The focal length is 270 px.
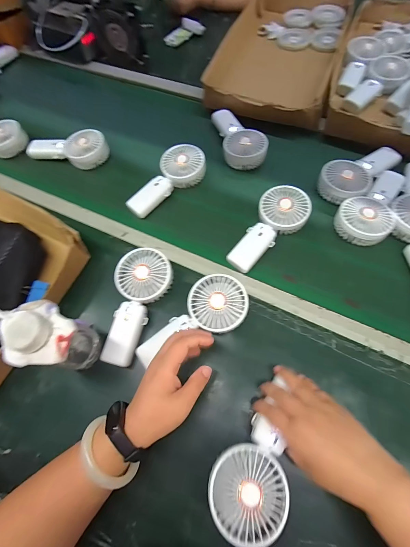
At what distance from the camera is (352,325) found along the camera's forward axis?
41.3cm

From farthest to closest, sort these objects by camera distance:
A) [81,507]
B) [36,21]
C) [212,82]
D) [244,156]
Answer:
[36,21], [212,82], [244,156], [81,507]

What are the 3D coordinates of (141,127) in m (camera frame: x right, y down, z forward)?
(-0.205, -0.475, 0.863)

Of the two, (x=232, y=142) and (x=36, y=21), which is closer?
(x=232, y=142)

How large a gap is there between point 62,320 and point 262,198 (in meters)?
0.38

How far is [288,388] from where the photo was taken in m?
0.34

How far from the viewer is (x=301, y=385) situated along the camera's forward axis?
339 millimetres

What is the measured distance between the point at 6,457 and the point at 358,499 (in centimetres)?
44.4

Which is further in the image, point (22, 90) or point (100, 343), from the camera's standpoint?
point (22, 90)

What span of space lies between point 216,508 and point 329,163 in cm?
55.8

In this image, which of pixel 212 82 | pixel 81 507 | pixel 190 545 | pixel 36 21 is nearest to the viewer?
pixel 81 507

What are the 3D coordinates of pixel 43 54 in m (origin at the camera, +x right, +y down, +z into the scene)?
(-0.482, -0.652, 0.794)

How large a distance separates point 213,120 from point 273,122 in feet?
0.45

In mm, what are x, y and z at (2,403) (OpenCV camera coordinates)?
(-302, 194, 397)

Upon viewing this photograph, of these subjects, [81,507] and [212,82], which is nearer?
[81,507]

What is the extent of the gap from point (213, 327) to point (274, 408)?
128 millimetres

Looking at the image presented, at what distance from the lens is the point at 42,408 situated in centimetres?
39.4

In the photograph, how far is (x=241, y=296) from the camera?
0.40 metres

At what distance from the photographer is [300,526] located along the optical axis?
1.065ft

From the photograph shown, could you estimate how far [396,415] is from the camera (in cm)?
36.2

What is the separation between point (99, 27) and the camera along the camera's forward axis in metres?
0.70

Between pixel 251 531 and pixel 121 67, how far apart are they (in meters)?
1.03

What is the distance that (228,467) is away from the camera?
302 millimetres
